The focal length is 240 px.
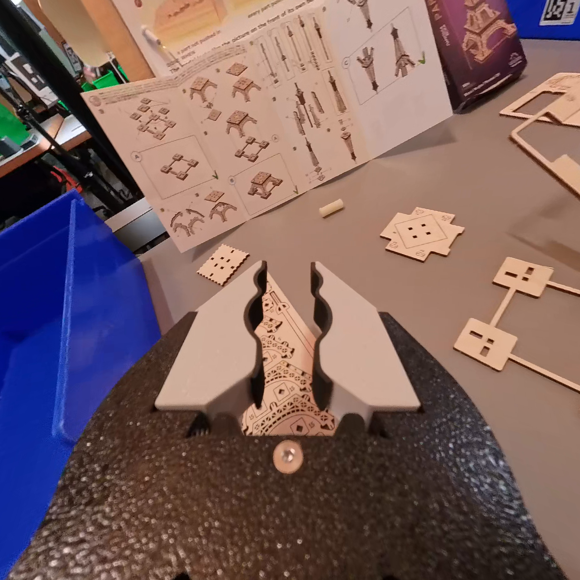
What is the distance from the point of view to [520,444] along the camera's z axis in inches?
4.86

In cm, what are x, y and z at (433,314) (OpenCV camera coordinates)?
(10.2, 1.8, 17.3)

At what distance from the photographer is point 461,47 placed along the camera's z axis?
0.905 feet

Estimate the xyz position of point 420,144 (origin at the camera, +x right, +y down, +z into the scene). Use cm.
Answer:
(15.4, -17.2, 28.8)

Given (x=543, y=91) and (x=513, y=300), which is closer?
(x=513, y=300)

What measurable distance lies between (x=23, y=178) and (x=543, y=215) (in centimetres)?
224.3

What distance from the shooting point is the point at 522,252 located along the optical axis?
178 mm

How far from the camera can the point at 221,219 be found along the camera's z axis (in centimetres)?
29.5

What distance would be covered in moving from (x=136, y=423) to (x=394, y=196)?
27.4cm

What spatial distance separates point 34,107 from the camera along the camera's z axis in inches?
69.53

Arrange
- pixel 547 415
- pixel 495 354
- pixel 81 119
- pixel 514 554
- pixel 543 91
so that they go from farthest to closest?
pixel 81 119
pixel 543 91
pixel 495 354
pixel 547 415
pixel 514 554

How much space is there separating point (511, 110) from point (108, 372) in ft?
1.441

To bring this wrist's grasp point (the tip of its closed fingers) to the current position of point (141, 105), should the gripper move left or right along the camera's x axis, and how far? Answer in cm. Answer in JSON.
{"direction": "left", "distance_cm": 15.0}

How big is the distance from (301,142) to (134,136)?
6.95 inches

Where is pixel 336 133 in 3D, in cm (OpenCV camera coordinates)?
(5.5, -18.3, 28.5)

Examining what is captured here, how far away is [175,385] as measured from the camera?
0.068 meters

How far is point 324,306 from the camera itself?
101 mm

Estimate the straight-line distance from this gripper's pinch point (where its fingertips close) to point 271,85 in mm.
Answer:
242

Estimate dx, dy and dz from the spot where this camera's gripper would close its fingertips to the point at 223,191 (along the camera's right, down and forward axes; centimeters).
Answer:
(-7.9, -10.4, 13.9)

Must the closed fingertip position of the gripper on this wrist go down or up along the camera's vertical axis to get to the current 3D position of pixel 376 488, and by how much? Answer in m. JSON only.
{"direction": "down", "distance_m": 0.052}

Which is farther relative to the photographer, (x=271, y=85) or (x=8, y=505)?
(x=271, y=85)

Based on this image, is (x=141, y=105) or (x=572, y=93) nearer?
(x=572, y=93)

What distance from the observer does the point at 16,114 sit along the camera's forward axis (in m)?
1.086

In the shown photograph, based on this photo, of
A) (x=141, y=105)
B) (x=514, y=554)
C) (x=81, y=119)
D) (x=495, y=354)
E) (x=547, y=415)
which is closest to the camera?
(x=514, y=554)

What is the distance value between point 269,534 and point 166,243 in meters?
0.359

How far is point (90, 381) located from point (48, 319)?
28.3 centimetres

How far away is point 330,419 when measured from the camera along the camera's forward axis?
15.4 cm
